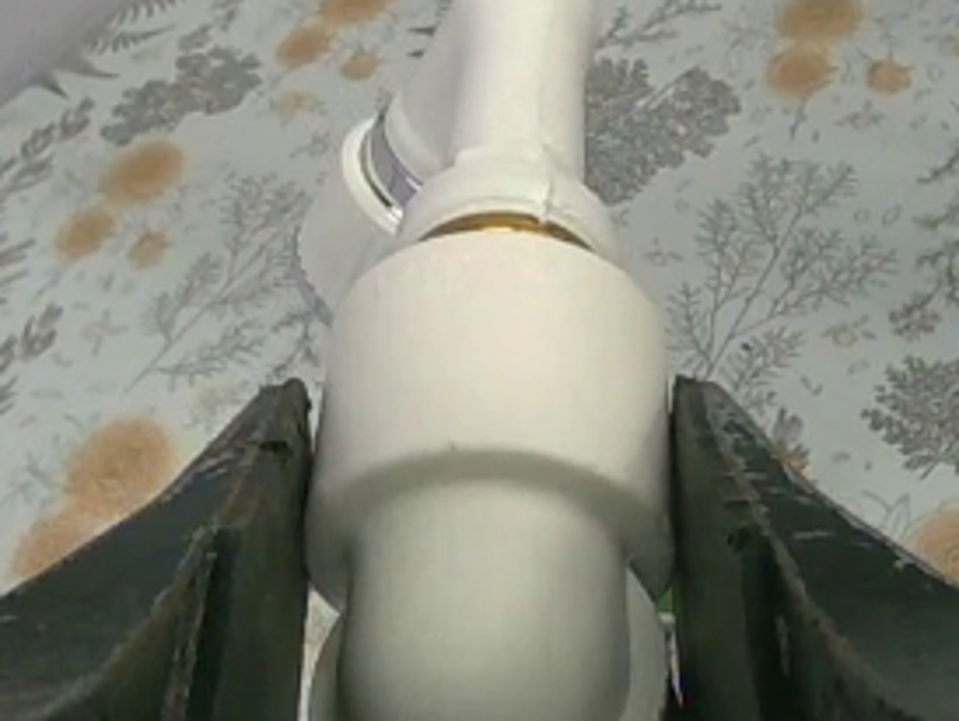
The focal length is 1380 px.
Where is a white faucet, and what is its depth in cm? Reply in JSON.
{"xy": [491, 554], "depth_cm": 11.9}
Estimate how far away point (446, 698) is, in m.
0.114
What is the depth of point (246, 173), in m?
0.637
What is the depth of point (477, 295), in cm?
13.6
